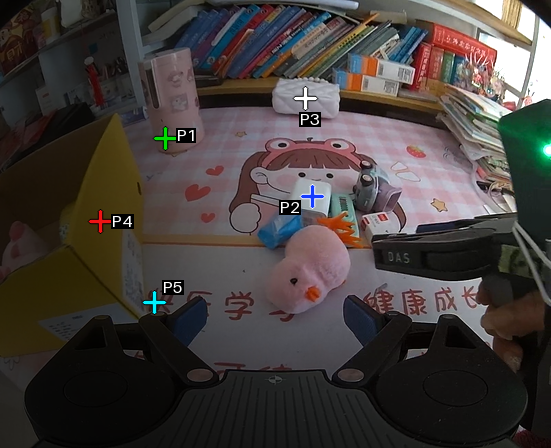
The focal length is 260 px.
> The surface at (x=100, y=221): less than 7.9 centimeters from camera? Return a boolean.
false
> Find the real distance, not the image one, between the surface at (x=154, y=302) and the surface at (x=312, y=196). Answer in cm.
18.6 centimeters
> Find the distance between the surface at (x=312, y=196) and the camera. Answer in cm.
26.0 centimeters
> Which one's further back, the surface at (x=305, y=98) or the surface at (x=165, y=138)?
the surface at (x=305, y=98)
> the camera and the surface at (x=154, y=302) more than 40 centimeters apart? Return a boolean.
false
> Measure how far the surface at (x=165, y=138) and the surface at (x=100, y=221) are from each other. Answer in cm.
24.1 centimeters
